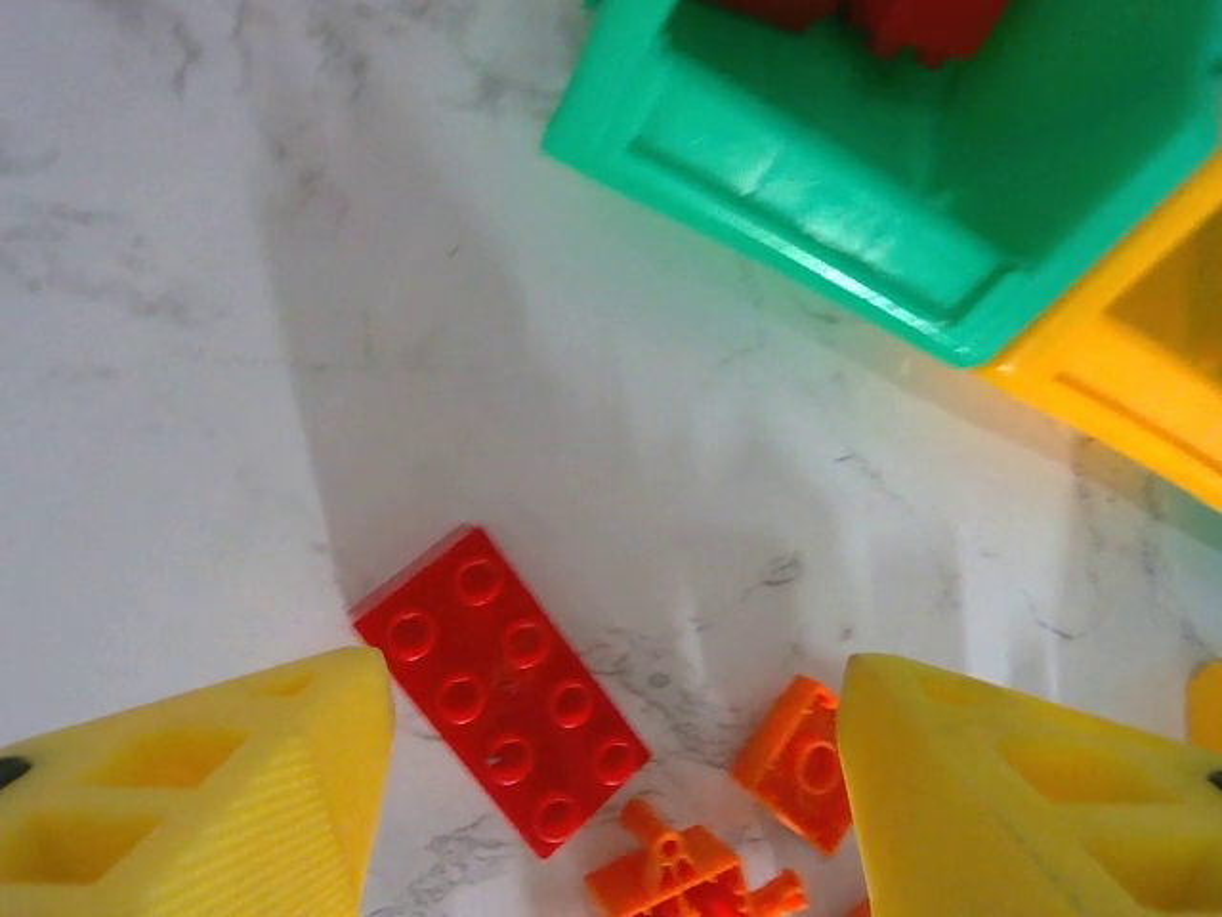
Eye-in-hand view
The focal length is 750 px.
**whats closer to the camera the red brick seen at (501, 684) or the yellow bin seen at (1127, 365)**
the red brick

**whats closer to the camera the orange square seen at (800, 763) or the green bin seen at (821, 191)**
the green bin

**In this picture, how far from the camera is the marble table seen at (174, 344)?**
~14.9 centimetres

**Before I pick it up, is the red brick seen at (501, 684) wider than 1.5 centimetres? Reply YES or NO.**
YES

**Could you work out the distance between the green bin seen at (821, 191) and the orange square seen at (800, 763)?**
~13.4 centimetres

